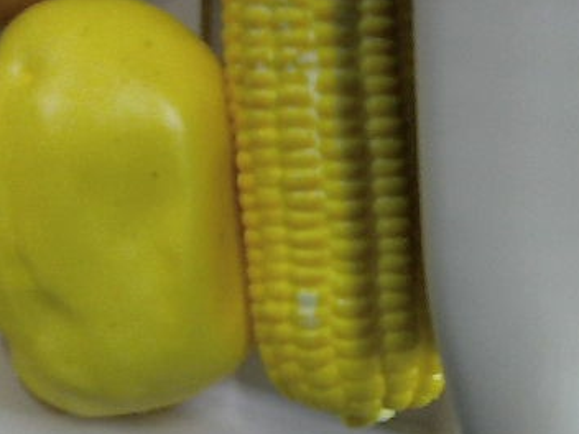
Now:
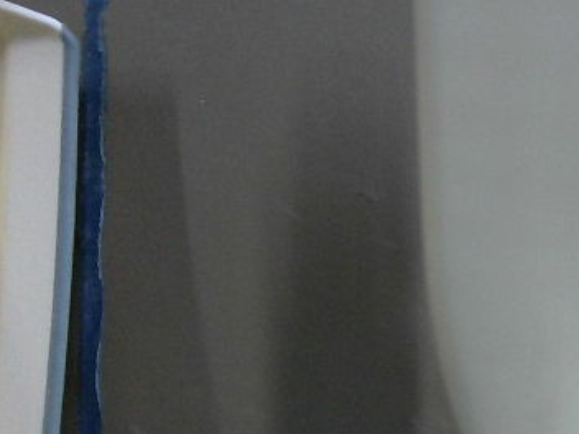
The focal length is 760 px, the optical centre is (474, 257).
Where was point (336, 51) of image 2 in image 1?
out of view
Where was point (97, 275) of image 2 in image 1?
hidden
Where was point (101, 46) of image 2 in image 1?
out of view
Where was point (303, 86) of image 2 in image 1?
out of view
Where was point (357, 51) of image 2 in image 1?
out of view
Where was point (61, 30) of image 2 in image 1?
out of view
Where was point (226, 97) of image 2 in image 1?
out of view
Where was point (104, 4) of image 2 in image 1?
out of view
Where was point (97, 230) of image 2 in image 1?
out of view
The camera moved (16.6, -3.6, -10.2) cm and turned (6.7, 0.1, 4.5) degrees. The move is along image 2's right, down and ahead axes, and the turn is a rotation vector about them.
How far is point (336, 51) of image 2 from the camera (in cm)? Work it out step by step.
In image 1: out of view, so can't triangulate
Depth by eye ≈ 29.3 cm
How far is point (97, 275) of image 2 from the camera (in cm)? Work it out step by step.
In image 1: hidden, so can't triangulate
Depth by eye ≈ 30.4 cm
